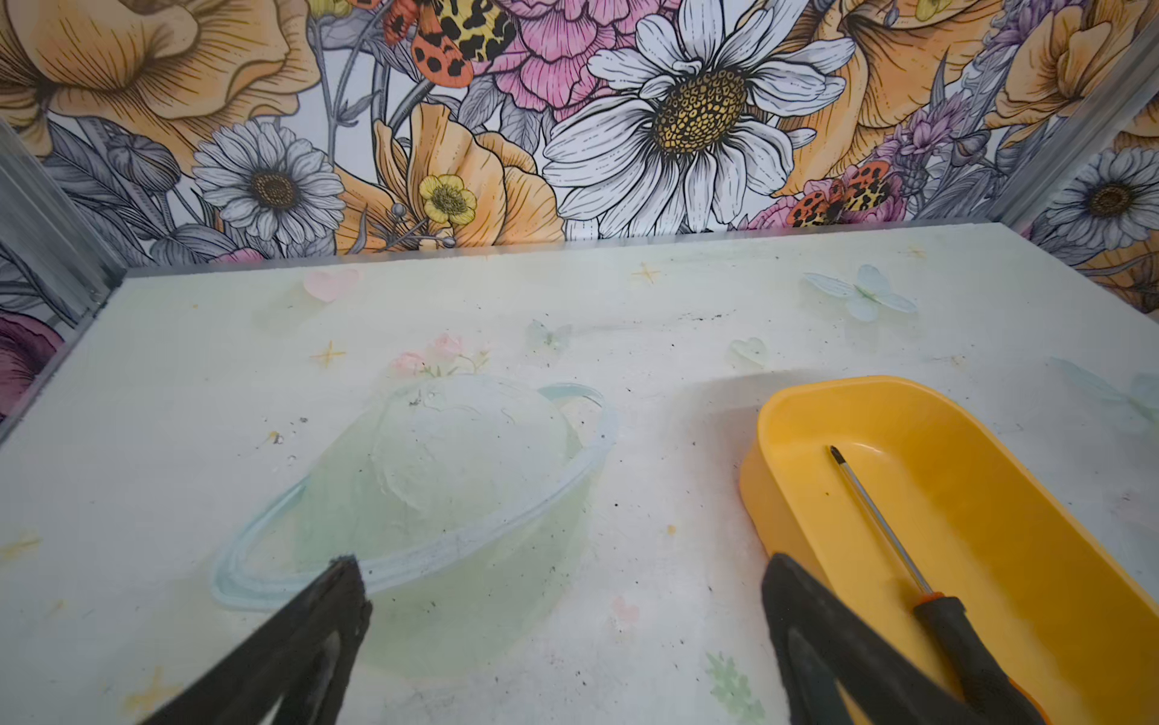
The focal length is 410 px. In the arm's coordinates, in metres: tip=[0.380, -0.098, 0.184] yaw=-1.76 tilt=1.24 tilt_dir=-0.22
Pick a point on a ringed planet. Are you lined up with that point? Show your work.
Ringed planet: at (433, 476)
Where the gripper would land if lowered straight down: (540, 693)
Gap right in the image ≈ -0.081 m
Gap up in the image ≈ 0.116 m
Image right, in the arm's axes = (cos(yaw), sin(yaw)) = (cos(-1.76), sin(-1.76)) = (-0.188, -0.982)
Image up, in the arm's axes = (-sin(yaw), cos(yaw)) = (0.982, -0.188)
Move = gap right × image right + gap up × image up = -0.081 × (-0.188, -0.982) + 0.116 × (0.982, -0.188) = (0.129, 0.058) m
Goal = tip + move = (0.380, -0.098) + (0.129, 0.058) = (0.509, -0.040) m
Length of the move = √(0.129² + 0.058²) = 0.141 m
Lined up (within 0.02 m)? 0.141 ≥ 0.02, so no
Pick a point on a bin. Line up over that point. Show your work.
Bin: at (1015, 501)
Where the gripper would land if lowered straight down: (540, 693)
Gap right in the image ≈ 0.292 m
Gap up in the image ≈ 0.080 m
Image right, in the arm's axes = (cos(yaw), sin(yaw)) = (cos(-1.76), sin(-1.76)) = (-0.188, -0.982)
Image up, in the arm's axes = (-sin(yaw), cos(yaw)) = (0.982, -0.188)
Move = gap right × image right + gap up × image up = 0.292 × (-0.188, -0.982) + 0.080 × (0.982, -0.188) = (0.024, -0.302) m
Goal = tip + move = (0.380, -0.098) + (0.024, -0.302) = (0.404, -0.400) m
Length of the move = √(0.024² + (-0.302)²) = 0.303 m
Lined up before moving (within 0.02 m)? 0.303 ≥ 0.02, so no
